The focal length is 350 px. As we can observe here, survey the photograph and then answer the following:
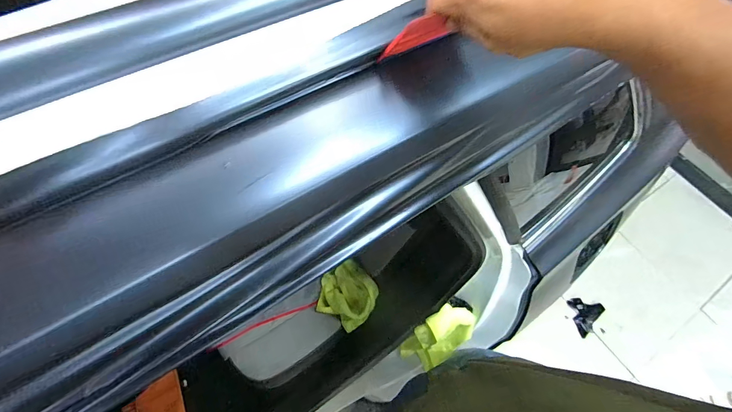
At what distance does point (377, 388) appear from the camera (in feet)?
4.190

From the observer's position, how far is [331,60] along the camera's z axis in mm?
320

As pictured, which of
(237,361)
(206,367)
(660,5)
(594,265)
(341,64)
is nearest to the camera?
(660,5)

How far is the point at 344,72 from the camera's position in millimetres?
326

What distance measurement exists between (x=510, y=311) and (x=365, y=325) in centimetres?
45.4

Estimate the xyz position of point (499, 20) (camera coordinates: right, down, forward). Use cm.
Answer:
(9.5, -13.2, 24.5)

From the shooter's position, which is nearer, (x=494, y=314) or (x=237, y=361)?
(x=494, y=314)

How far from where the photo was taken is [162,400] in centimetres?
124.8

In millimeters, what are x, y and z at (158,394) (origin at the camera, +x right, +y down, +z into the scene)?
(-751, 679, 1250)

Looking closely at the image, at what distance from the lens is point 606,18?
21.4 cm

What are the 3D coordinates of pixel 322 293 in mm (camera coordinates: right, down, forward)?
(-144, 289, 1143)

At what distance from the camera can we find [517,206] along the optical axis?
0.684m

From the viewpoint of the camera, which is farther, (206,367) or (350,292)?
(206,367)

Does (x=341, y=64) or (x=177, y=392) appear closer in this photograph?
(x=341, y=64)

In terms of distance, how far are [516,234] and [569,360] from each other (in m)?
1.626

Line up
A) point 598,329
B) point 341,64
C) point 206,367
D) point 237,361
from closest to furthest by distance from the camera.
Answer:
1. point 341,64
2. point 237,361
3. point 206,367
4. point 598,329

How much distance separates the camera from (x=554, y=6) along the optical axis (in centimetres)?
22.4

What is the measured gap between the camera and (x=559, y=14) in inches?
8.80

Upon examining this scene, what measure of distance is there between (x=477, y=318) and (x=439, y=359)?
19.4cm

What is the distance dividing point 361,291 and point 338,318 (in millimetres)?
149

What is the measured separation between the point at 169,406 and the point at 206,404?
0.124 meters

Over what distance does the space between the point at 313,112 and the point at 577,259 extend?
0.828m

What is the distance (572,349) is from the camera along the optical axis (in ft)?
6.059
